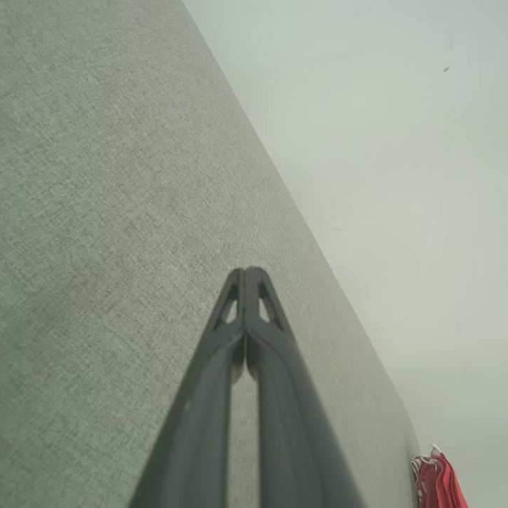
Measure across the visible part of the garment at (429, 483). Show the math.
Actual span ≈ 6.6 cm
Edge pixels: (416, 489), (455, 474)
Span in pixels = √((455 - 416)² + (489 - 474)²) = 42 px
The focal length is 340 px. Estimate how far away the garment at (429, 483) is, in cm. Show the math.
Depth = focal length × actual span / span in pixels = 340 × 6.6 / 42 = 53.4 cm
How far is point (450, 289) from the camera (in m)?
0.702
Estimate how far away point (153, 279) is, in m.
0.201
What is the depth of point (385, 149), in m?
0.585
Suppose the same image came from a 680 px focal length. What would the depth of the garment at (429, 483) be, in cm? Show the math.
Depth = focal length × actual span / span in pixels = 680 × 6.6 / 42 = 106.9 cm
